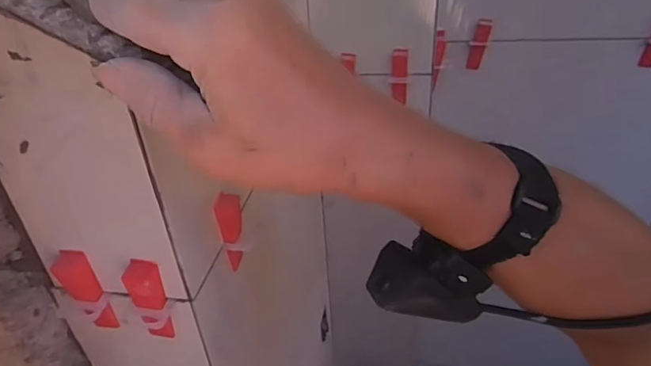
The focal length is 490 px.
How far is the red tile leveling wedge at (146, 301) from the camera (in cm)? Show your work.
Edge pixels: (135, 259), (158, 336)
True size ~ 5.7 cm
Size in pixels = sqrt((158 - 135)**2 + (336 - 259)**2) = 80 px
Distance from the camera = focal length * true size / size in pixels = 490 * 5.7 / 80 = 34.9 cm
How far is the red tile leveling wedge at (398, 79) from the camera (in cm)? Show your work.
Edge pixels: (400, 48), (399, 102)
True size ~ 7.3 cm
Size in pixels = sqrt((400 - 399)**2 + (102 - 48)**2) = 54 px
Distance from the camera = focal length * true size / size in pixels = 490 * 7.3 / 54 = 66.2 cm
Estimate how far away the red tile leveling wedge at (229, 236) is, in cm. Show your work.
Edge pixels: (226, 192), (231, 269)
True size ~ 6.3 cm
Size in pixels = sqrt((231 - 226)**2 + (269 - 192)**2) = 77 px
Distance from the camera = focal length * true size / size in pixels = 490 * 6.3 / 77 = 40.1 cm
